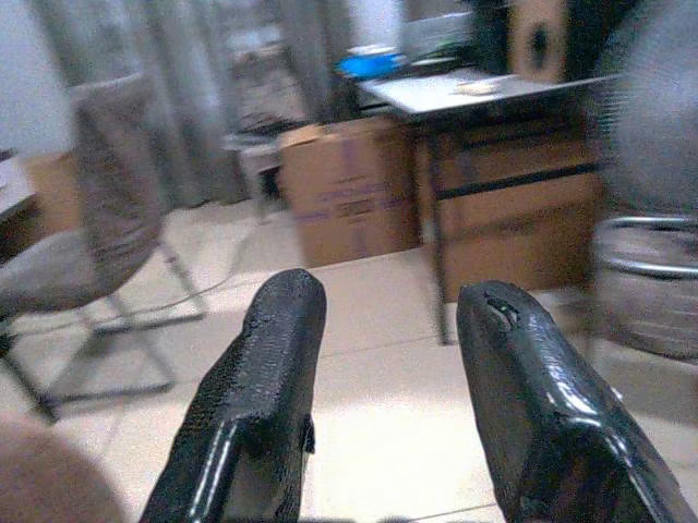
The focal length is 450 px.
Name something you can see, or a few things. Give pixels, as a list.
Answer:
- box [347,189]

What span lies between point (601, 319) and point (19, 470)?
3.029 feet

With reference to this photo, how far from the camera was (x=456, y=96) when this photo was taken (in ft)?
3.459

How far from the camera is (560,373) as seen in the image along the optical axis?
0.063 metres

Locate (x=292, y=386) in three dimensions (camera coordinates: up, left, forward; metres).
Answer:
(-0.018, 0.009, 0.064)

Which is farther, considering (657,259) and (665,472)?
(657,259)

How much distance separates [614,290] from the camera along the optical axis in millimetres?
818

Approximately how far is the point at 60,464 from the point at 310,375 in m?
0.621

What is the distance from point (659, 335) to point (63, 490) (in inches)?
36.45

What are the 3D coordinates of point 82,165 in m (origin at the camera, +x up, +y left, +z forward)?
(0.213, 0.602, 0.990)

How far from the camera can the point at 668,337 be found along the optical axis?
77.2 centimetres

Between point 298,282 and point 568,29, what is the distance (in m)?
1.072

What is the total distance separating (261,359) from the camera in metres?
0.066

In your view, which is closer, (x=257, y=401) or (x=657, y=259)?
(x=257, y=401)

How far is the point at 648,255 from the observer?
2.782 feet

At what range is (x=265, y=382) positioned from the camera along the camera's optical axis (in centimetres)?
6.2

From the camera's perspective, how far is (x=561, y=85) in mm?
967
